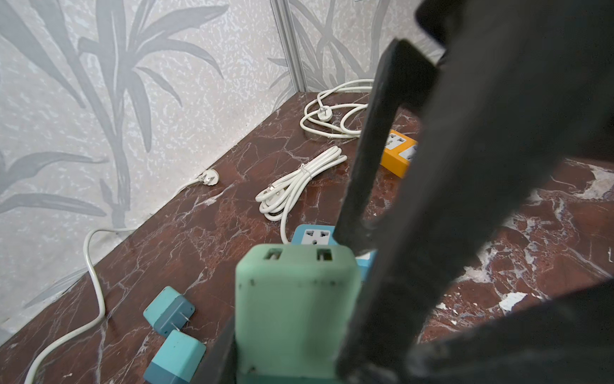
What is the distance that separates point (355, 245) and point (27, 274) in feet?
1.828

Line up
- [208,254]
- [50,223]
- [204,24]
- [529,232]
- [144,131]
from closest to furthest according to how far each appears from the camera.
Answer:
[529,232], [208,254], [50,223], [144,131], [204,24]

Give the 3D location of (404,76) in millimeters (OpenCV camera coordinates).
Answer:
(36, -40, 89)

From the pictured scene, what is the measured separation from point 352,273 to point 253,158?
0.487 metres

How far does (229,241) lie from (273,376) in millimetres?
320

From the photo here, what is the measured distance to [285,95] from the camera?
75.9 centimetres

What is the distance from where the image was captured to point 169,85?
19.39 inches

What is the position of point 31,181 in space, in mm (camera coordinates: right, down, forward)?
(-430, -16, 363)

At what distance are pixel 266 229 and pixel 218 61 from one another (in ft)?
1.396

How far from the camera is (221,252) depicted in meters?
0.361

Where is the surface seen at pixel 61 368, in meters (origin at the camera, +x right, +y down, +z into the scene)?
(-0.311, 0.208, 0.293)

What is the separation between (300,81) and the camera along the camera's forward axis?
766mm

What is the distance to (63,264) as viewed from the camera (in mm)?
409

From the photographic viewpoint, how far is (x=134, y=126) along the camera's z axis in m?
0.457

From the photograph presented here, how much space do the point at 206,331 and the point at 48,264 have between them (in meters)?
0.341

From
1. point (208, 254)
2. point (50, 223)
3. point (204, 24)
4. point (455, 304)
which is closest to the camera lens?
point (455, 304)

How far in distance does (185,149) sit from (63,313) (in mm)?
338

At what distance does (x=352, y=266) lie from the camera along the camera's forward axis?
0.245 feet

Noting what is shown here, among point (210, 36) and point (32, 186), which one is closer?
point (32, 186)

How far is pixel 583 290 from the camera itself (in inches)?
1.70

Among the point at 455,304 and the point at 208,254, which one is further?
the point at 208,254

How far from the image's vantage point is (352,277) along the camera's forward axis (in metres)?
0.073
